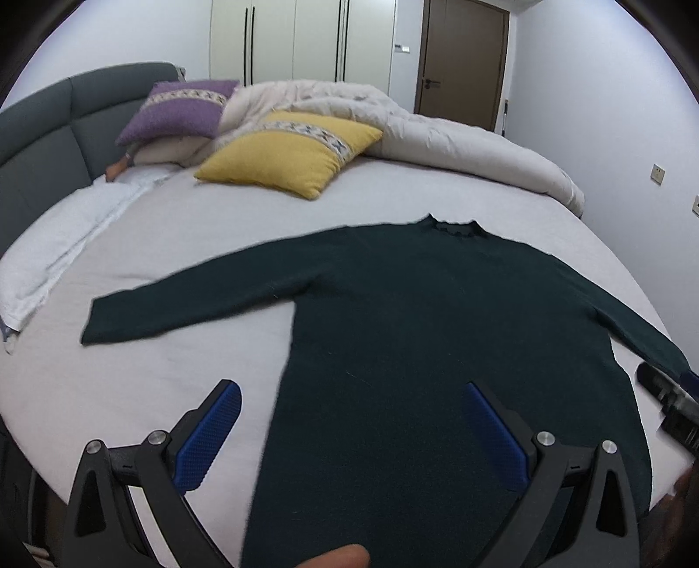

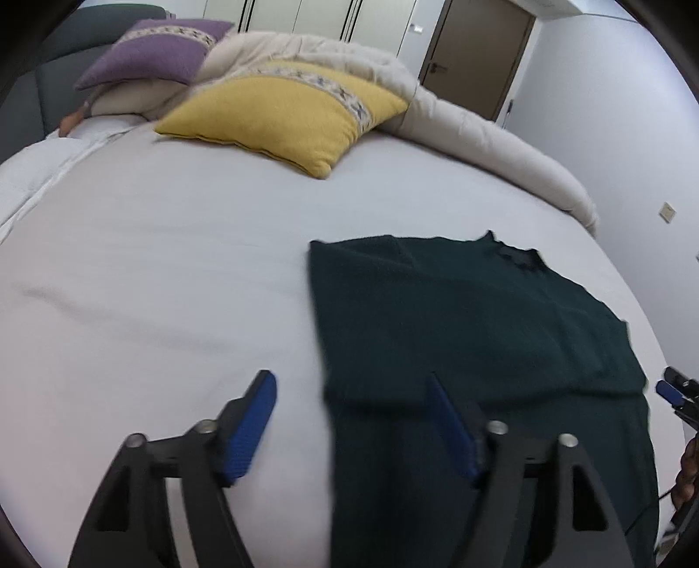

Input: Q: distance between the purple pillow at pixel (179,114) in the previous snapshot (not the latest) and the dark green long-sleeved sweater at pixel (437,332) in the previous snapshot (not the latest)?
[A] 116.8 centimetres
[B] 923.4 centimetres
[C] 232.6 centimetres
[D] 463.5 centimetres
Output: A
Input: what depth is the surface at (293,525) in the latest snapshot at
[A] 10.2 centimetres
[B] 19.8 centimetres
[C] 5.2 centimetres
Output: A
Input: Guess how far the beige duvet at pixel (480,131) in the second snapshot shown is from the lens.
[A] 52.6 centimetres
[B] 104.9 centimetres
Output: A
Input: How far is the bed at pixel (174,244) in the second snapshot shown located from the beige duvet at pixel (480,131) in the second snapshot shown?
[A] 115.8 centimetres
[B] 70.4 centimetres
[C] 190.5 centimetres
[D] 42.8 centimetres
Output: B
